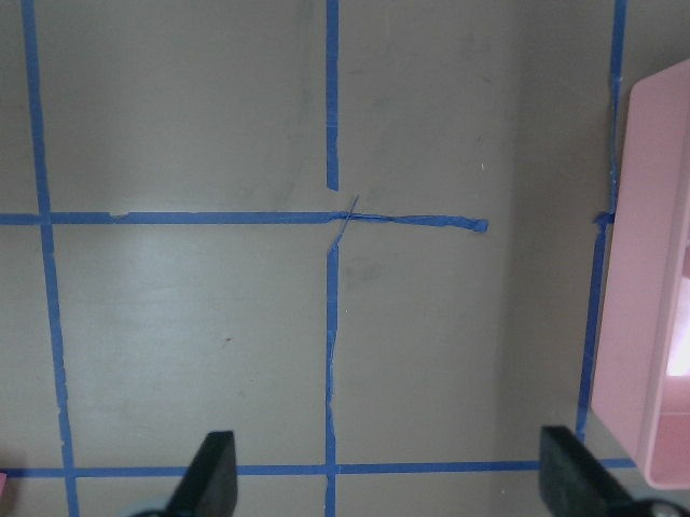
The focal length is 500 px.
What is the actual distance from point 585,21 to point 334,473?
1.497 feet

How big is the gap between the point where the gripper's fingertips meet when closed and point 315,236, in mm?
288

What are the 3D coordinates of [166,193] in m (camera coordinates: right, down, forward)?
(-0.152, -0.057, 0.423)

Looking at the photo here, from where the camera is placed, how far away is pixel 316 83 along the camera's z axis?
1.350 ft

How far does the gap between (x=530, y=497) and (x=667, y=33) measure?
0.437 m

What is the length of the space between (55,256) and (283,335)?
0.207m

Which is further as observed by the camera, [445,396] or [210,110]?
[445,396]

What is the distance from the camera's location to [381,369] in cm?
45.9

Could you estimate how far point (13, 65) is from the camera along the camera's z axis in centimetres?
40.0

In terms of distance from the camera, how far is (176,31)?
0.400 metres

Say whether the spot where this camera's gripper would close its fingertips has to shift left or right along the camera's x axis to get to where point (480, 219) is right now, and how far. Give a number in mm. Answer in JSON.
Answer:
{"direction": "right", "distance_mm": 104}

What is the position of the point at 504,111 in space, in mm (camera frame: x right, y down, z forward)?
(133, -125, 421)

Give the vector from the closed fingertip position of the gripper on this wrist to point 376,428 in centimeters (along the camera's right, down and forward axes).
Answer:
(1.6, 10.0, 30.9)

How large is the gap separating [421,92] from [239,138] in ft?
0.510

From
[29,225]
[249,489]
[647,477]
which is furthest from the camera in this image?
[249,489]

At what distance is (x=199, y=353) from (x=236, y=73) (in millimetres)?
244

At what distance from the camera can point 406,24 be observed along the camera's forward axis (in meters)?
0.406

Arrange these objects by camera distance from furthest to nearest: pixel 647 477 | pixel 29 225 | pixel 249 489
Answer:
1. pixel 249 489
2. pixel 29 225
3. pixel 647 477

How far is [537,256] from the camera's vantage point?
44.5 centimetres

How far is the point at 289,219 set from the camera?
1.415ft

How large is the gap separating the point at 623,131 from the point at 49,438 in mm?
583

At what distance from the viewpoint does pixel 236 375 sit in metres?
0.455

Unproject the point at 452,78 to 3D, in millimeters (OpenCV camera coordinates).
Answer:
(88, -151, 415)

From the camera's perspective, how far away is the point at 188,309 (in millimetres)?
442

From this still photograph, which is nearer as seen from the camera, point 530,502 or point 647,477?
point 647,477

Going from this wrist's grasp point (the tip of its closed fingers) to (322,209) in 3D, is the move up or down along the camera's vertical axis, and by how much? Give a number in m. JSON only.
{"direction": "up", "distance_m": 0.101}

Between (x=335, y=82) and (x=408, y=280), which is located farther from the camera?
(x=408, y=280)
